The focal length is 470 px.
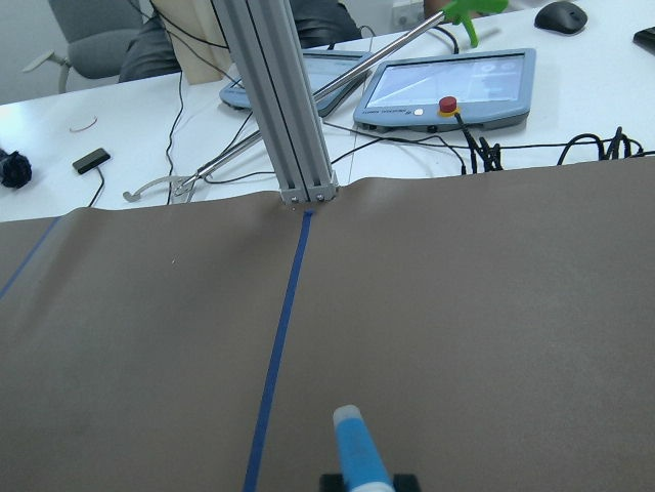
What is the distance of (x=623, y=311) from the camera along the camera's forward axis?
0.394 m

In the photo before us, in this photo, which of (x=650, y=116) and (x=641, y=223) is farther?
(x=650, y=116)

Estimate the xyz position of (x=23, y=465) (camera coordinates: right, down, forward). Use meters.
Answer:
(-0.274, 0.199, 0.422)

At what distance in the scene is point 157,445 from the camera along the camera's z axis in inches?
16.01

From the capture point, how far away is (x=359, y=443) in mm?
182

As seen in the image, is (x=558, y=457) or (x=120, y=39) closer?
(x=558, y=457)

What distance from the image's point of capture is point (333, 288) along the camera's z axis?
484mm

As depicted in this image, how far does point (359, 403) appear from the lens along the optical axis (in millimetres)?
391

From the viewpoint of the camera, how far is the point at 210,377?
44.3 cm

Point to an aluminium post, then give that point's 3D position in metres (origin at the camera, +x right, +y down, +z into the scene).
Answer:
[292,122], at (-0.038, -0.131, 0.508)

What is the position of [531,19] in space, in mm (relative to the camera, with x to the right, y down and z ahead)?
(440, -483, 1015)

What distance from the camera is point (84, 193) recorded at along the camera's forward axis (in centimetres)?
94.9

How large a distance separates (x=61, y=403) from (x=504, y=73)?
82.2cm

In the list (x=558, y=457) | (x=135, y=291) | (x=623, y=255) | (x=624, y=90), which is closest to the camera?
(x=558, y=457)

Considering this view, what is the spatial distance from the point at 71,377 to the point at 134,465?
0.457 ft

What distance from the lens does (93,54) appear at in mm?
2133

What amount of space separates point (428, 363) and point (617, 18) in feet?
2.993

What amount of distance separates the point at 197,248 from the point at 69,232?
0.222 meters

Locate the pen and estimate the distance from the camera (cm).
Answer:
(358,451), 17.5 cm
